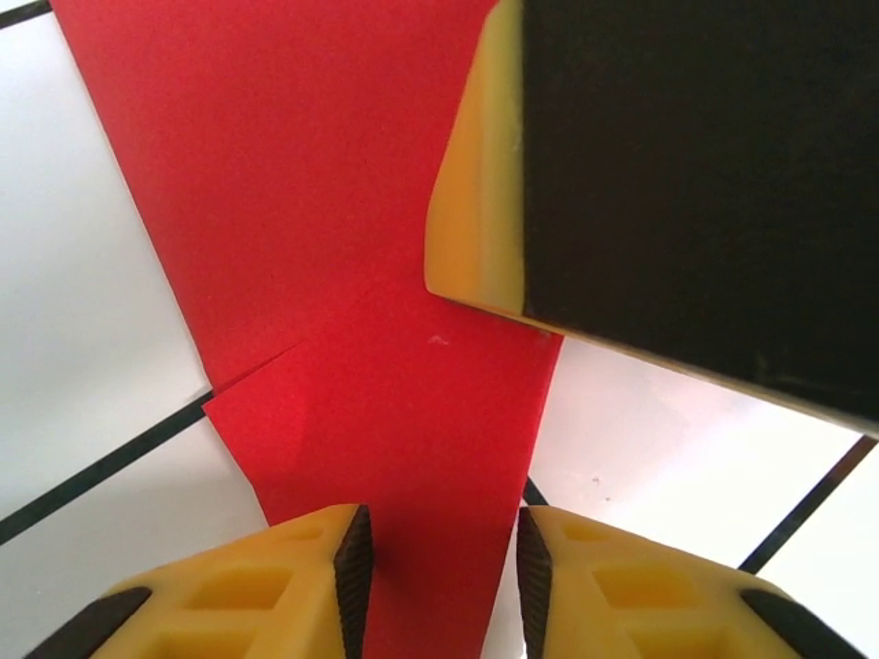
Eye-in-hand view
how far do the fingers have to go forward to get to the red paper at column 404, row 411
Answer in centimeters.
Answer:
Approx. 2.7 cm.
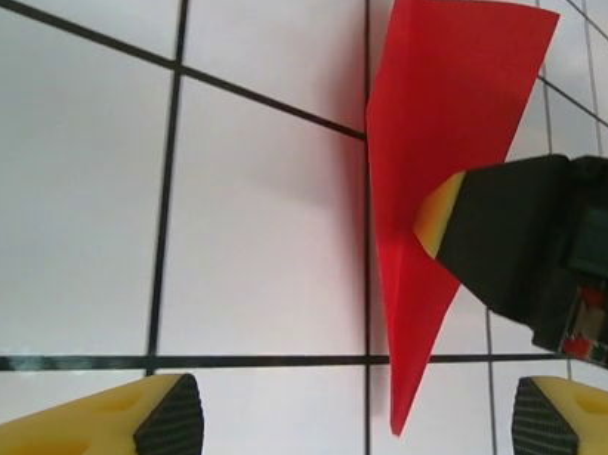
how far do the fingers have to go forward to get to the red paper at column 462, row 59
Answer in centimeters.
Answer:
Approx. 18.1 cm.
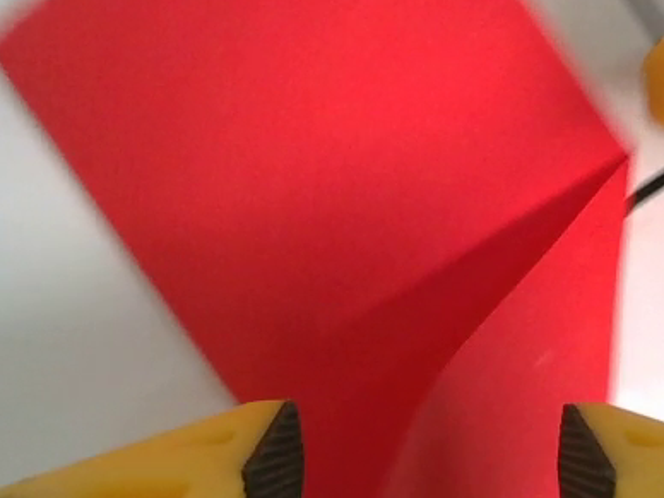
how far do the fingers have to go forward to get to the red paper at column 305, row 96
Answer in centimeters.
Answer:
Approx. 7.7 cm.
